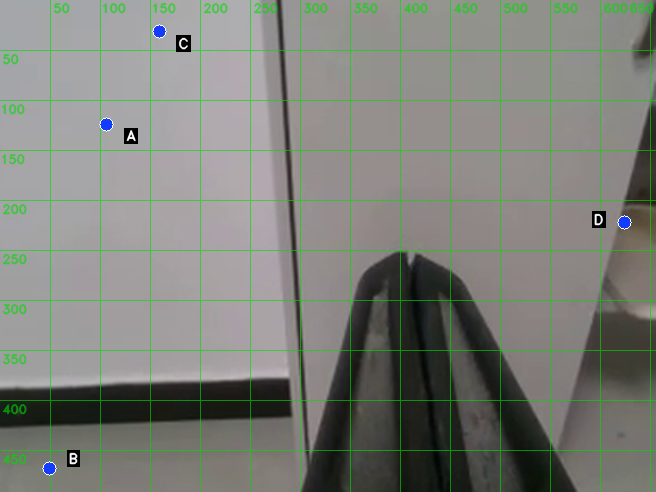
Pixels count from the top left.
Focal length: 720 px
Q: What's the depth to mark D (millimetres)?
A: 682 mm
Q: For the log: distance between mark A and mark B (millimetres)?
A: 448 mm
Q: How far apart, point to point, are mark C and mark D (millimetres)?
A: 468 mm
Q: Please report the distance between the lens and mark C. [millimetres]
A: 675 mm
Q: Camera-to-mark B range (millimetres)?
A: 884 mm
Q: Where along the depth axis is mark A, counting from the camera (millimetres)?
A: 721 mm
